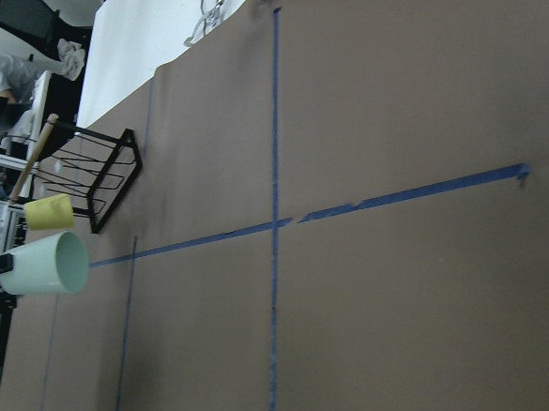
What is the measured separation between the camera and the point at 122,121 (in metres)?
1.063

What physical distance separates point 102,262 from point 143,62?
668mm

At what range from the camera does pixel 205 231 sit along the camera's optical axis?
2.299ft

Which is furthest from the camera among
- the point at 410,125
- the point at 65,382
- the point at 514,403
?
the point at 65,382

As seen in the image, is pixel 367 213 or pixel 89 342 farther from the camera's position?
pixel 89 342

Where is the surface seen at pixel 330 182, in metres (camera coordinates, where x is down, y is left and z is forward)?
(-0.028, -0.068, 0.520)

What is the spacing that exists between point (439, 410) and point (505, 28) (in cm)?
35.0

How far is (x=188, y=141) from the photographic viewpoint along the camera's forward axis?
804 mm

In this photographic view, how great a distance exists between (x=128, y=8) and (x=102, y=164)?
73.8 centimetres

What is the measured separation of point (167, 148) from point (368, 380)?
0.602 m

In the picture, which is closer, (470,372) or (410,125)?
(470,372)

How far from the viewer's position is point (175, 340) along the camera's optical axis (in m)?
0.706

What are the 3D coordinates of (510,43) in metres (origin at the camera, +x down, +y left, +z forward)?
(-0.148, -0.215, 0.391)

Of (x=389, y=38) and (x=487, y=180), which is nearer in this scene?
(x=487, y=180)

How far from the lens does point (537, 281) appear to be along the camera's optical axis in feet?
1.107

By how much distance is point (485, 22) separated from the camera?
412mm

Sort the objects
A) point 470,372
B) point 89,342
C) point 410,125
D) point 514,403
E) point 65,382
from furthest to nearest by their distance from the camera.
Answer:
point 65,382
point 89,342
point 410,125
point 470,372
point 514,403

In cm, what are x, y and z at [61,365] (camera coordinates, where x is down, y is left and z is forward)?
(38.5, 51.2, 105.3)

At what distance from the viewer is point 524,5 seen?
388 mm

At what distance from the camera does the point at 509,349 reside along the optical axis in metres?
0.343

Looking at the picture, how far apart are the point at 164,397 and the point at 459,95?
0.612m

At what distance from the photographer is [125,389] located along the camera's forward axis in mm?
797

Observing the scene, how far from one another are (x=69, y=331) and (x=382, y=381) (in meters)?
0.878
